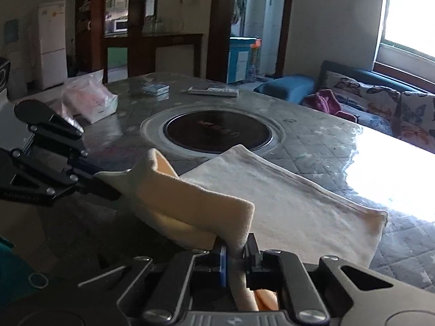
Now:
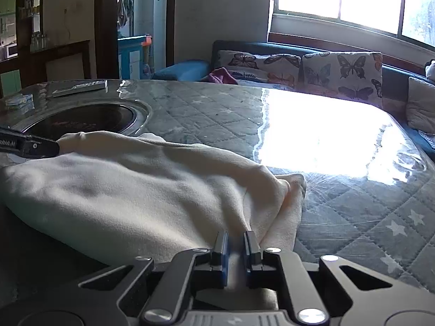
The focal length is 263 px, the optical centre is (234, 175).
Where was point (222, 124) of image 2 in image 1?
[338, 158]
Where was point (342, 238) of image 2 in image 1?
[403, 255]
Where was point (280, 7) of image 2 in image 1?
[387, 37]
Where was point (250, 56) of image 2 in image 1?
[355, 83]
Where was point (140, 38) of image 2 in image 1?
[250, 40]
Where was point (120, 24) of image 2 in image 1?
[232, 23]
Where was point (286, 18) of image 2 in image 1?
[391, 49]
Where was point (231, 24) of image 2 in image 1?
[340, 47]
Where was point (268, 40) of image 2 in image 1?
[373, 69]
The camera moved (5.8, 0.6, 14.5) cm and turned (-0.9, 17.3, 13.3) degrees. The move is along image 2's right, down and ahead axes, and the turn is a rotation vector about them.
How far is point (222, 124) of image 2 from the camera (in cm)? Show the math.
Match in image 1: (338, 158)
Lens distortion: too large to triangulate
Depth ≈ 40.1 cm
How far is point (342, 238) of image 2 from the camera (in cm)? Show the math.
Match in image 1: (403, 255)
Lens distortion: too large to triangulate
Depth ≈ 20.2 cm
